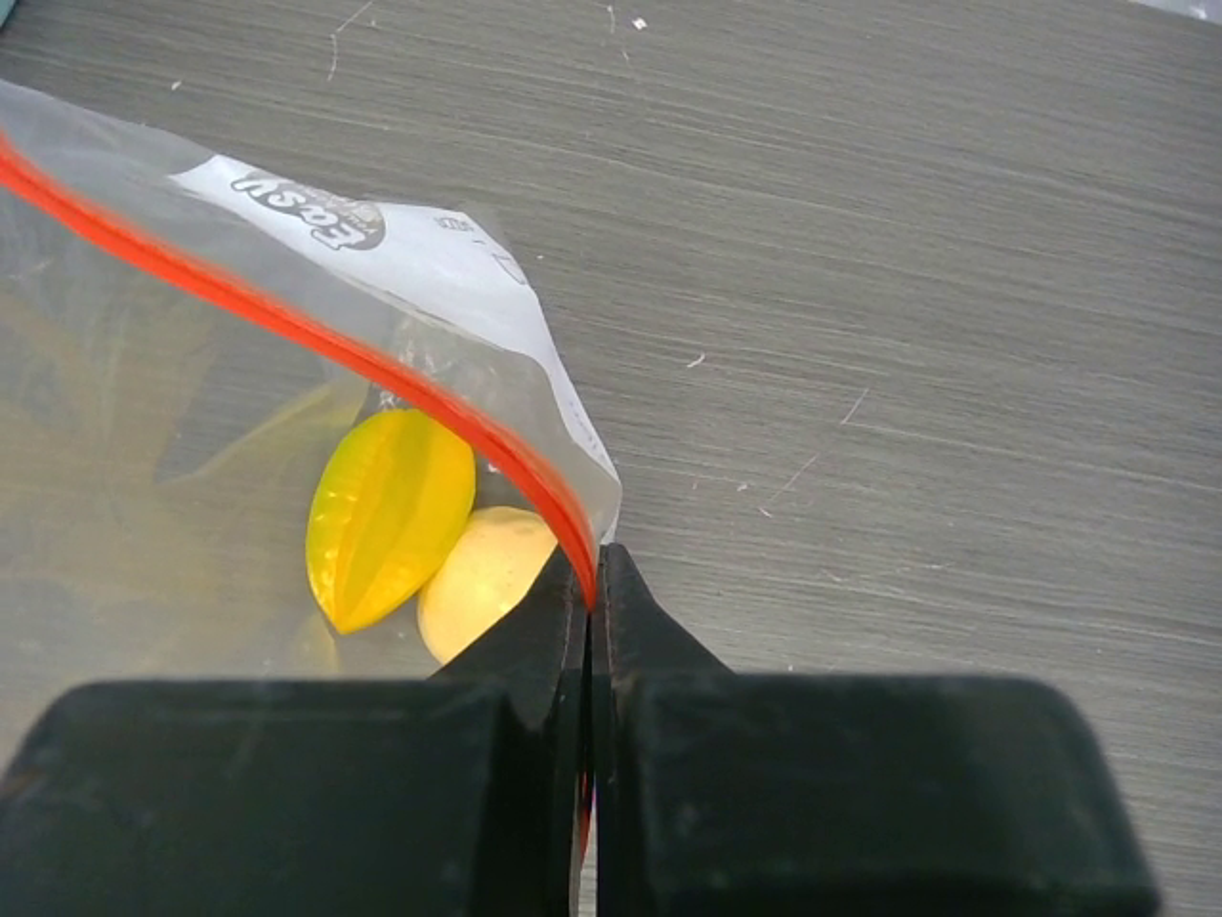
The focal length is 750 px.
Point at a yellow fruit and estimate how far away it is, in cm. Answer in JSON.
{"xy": [396, 488], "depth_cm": 31.2}
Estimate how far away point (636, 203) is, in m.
0.421
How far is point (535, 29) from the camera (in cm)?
43.3
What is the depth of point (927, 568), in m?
0.405
